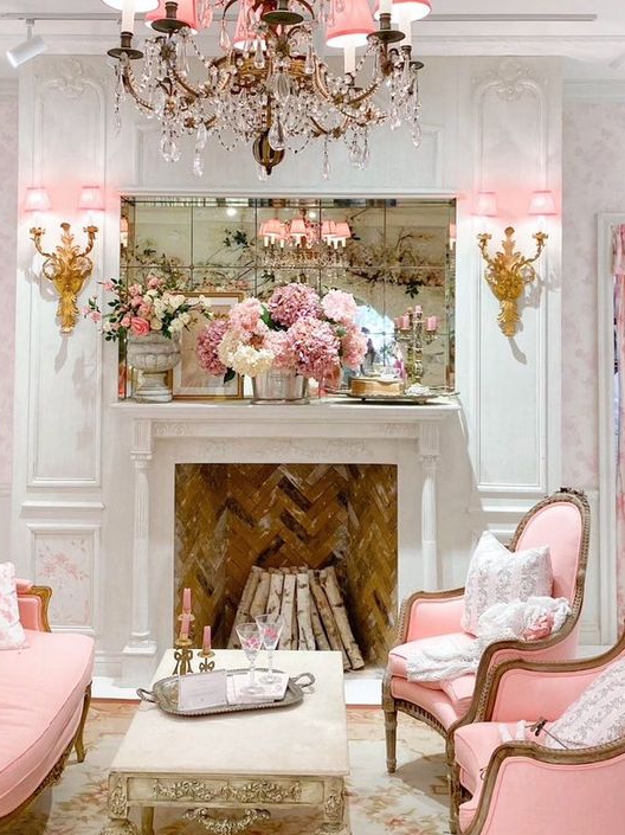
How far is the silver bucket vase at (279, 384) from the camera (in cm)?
443.0
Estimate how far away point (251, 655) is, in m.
3.076
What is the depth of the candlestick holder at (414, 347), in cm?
465.6
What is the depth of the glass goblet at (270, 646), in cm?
309.6
